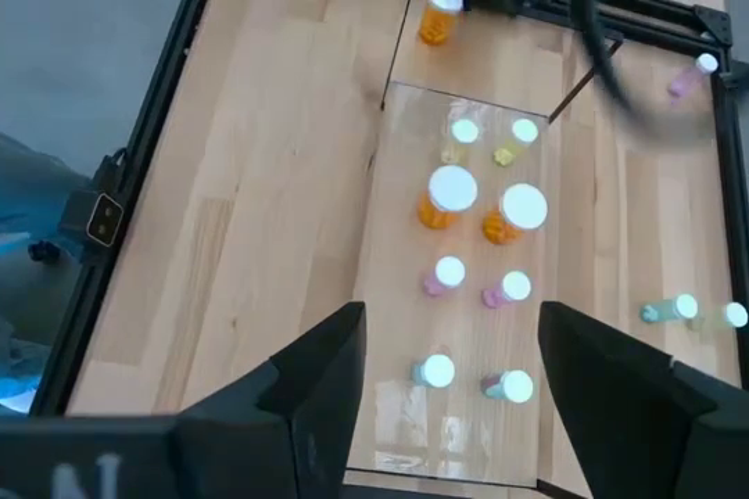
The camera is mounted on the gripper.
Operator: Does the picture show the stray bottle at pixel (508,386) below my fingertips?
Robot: yes
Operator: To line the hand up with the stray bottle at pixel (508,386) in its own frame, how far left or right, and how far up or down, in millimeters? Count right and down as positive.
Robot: (+76, +183)
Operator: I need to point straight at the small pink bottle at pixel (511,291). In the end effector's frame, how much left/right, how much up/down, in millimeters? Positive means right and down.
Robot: (+84, +120)
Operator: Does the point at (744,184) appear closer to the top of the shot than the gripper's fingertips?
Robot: yes
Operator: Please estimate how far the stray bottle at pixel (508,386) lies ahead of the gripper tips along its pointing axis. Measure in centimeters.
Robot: 21.3
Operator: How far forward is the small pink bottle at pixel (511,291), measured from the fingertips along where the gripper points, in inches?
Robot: 10.3
